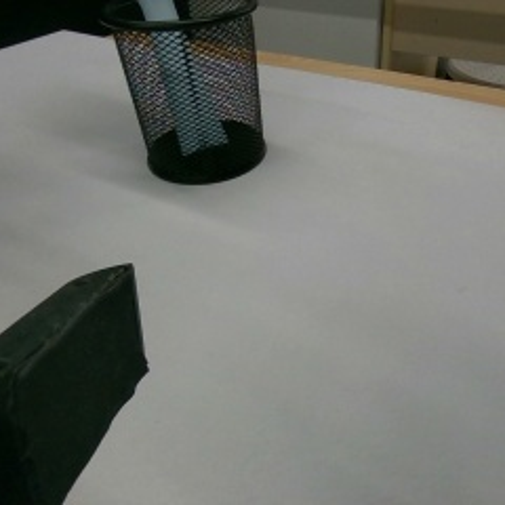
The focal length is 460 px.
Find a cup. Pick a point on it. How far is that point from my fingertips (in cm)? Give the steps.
Where the fingertips would meet: at (346, 278), depth ~ 11.2 cm
Cup: at (192, 87), depth ~ 25.6 cm
Forward = object depth - fingertip depth = 25.6 - 11.2 = 14.4 cm
Right of the fingertips ~ -7.5 cm
Down from the fingertips ~ -9.9 cm
Total distance = sqrt(forward**2 + right**2 + down**2) = sqrt(14.4**2 + (-7.5)**2 + (-9.9)**2) = 19.0 cm
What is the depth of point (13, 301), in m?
0.218
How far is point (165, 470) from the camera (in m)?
0.154
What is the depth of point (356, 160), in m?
0.312
